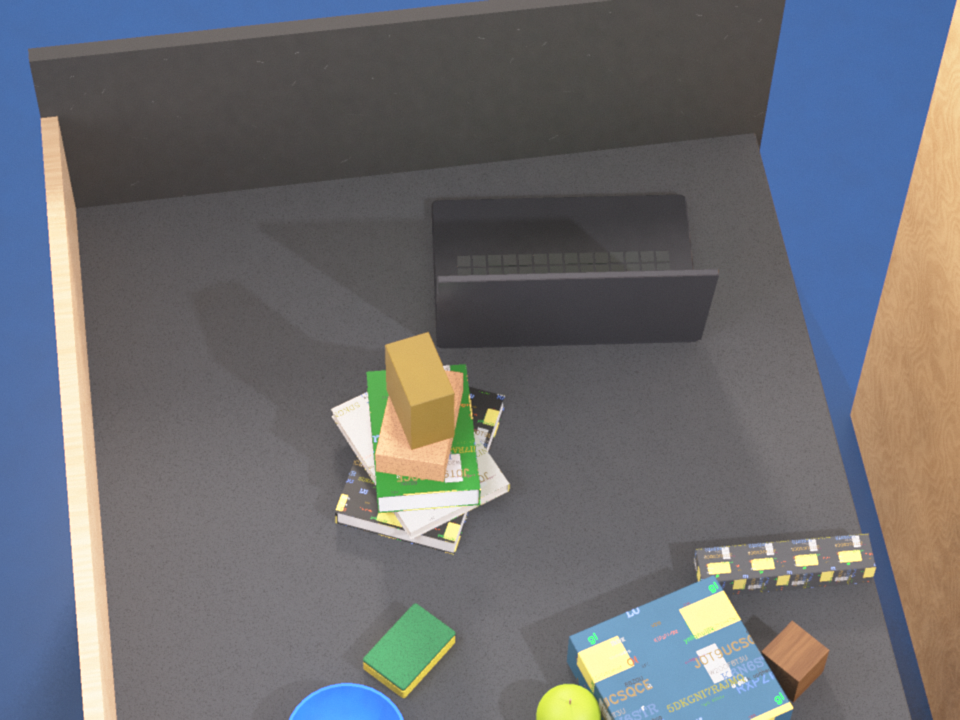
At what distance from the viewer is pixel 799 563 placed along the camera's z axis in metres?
2.90

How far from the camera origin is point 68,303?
2.91m

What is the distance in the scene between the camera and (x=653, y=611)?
283.9 cm

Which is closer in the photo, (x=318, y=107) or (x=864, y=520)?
(x=318, y=107)

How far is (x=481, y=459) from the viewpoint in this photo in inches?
116.82

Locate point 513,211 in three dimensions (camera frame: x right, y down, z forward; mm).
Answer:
(42, -187, 3203)

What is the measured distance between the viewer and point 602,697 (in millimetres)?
2782

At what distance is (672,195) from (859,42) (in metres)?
1.28

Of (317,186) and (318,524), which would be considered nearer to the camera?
(318,524)

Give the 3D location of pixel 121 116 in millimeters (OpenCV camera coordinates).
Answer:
(-432, -294, 3074)

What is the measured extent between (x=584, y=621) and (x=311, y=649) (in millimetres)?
312

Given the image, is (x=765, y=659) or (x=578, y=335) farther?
(x=578, y=335)

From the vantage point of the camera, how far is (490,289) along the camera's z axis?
293.5 cm

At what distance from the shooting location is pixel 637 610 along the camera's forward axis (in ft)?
9.32

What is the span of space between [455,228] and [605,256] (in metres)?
0.19

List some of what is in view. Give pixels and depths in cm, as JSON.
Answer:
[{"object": "sponge", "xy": [409, 650], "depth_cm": 285.0}, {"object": "cube", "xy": [795, 660], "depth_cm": 281.9}]

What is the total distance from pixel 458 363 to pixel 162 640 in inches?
19.81

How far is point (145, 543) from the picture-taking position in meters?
2.95
